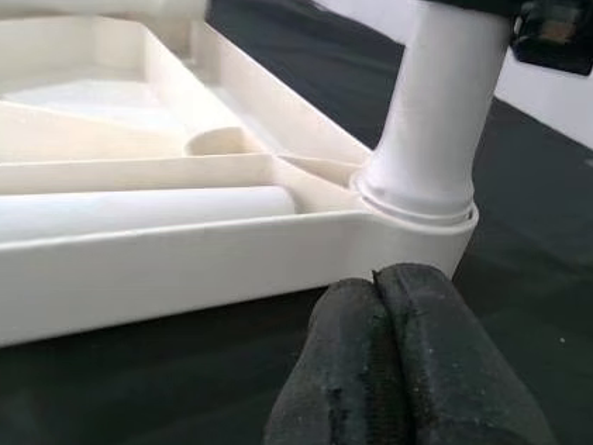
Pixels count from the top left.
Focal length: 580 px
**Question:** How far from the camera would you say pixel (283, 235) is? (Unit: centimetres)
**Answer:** 22.9

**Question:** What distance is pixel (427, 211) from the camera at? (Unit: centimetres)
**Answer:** 24.3

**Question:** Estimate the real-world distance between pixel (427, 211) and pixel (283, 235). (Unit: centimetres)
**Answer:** 6.3

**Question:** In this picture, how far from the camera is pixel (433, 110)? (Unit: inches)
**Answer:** 8.9

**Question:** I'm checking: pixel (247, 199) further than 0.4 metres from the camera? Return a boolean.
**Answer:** False

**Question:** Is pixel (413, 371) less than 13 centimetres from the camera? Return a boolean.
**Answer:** True

